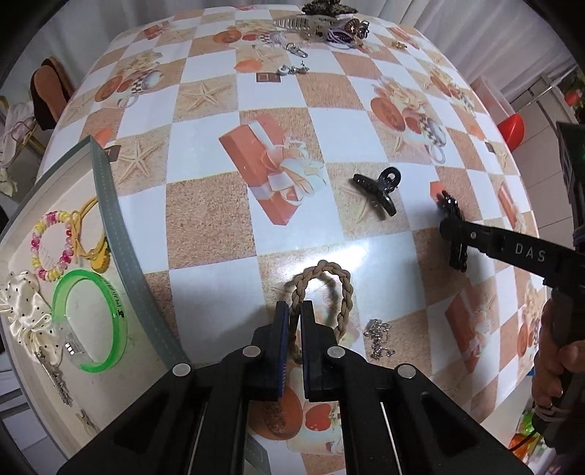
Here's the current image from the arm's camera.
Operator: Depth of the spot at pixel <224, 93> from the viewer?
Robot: I'd estimate 17.5 cm.
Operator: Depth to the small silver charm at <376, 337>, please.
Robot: Around 15.3 cm.
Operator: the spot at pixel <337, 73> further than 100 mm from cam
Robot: yes
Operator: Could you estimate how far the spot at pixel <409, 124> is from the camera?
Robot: 20.6 cm, roughly.
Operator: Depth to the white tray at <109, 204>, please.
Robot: 12.5 cm from the camera.
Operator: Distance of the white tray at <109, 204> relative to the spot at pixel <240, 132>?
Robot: Roughly 12.2 cm.
